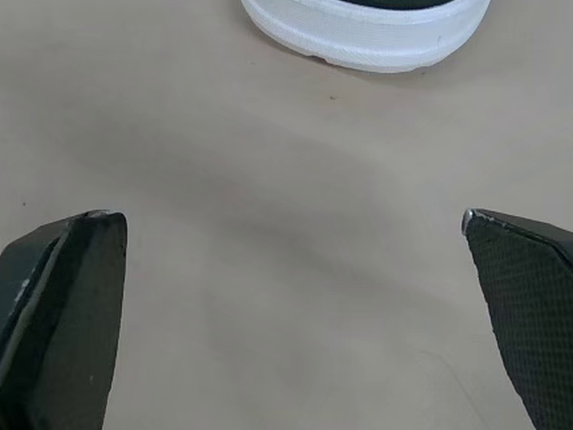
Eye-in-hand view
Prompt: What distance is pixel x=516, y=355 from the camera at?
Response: That's 3 inches.

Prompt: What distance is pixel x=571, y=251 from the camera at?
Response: That's 3 inches.

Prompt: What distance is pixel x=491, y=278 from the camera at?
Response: That's 4 inches.

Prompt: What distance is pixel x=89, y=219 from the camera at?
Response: That's 3 inches.

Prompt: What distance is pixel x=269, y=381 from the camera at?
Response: That's 5 inches.

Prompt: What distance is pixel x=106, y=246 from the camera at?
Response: That's 3 inches.

